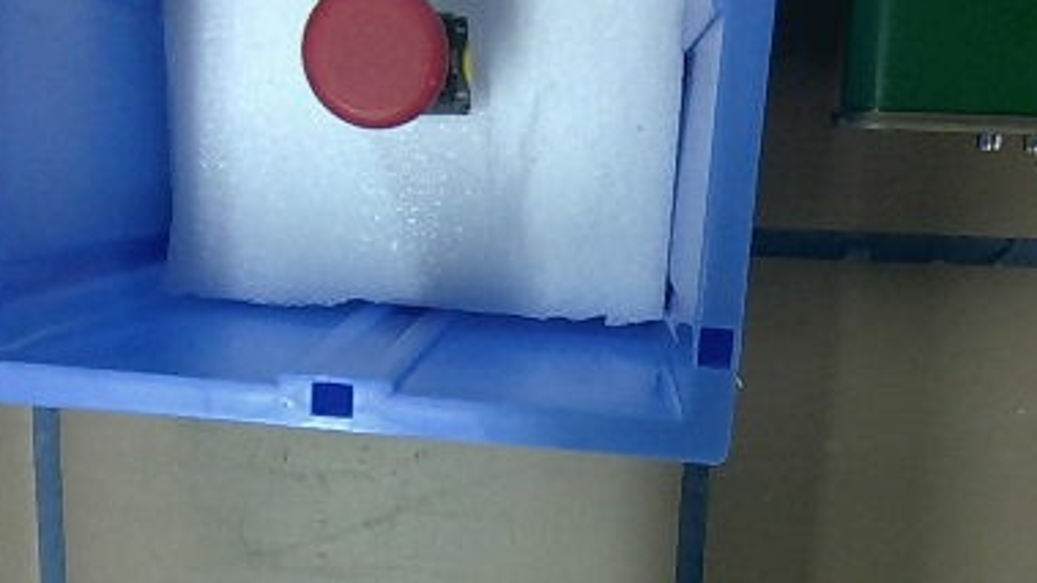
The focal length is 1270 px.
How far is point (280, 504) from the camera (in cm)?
47.0
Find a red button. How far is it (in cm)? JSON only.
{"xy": [376, 56], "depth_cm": 32.9}
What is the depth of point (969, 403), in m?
0.455
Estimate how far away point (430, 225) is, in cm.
41.3
